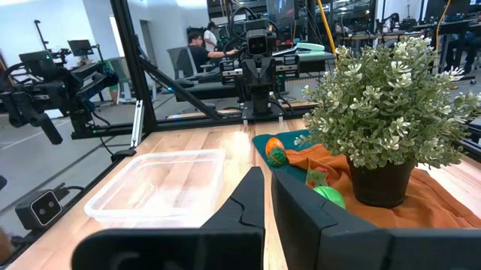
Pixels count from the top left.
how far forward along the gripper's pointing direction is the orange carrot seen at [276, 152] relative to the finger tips around 34.6 cm
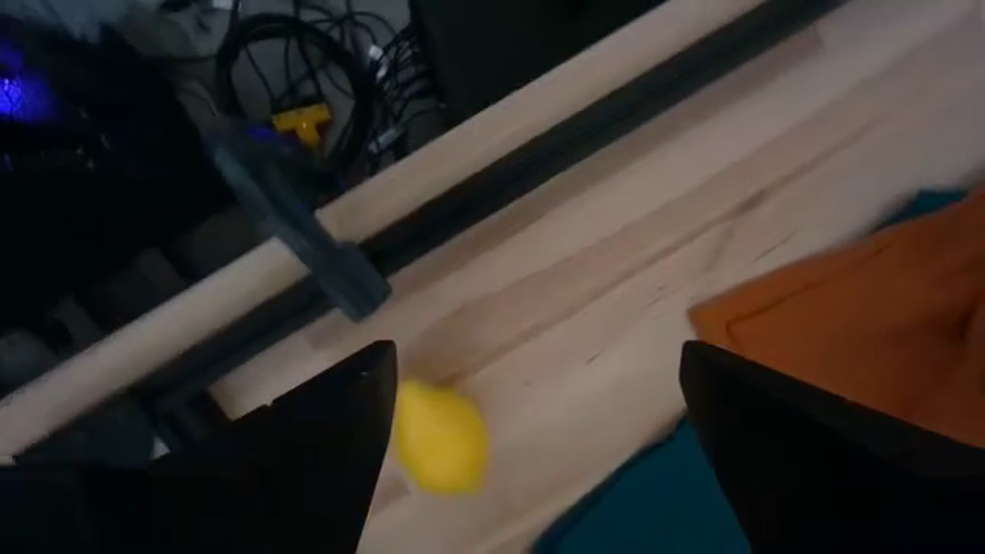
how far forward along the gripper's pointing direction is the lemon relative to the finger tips around 9.8 cm
